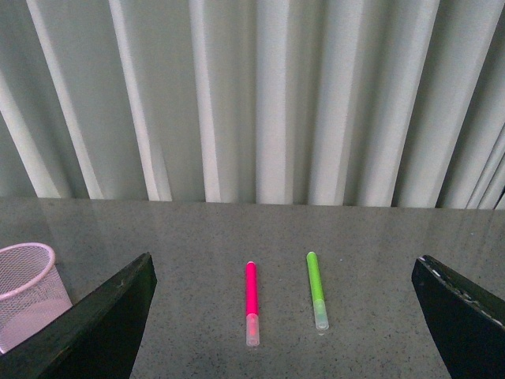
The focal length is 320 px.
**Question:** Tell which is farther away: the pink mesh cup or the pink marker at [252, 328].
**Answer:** pink marker

